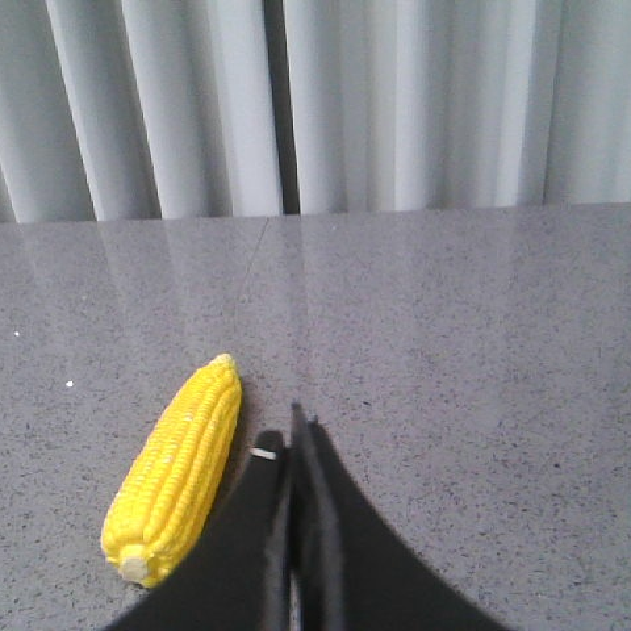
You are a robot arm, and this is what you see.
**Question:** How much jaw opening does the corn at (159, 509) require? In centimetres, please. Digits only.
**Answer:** 4.6

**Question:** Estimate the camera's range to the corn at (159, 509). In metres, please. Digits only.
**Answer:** 0.326

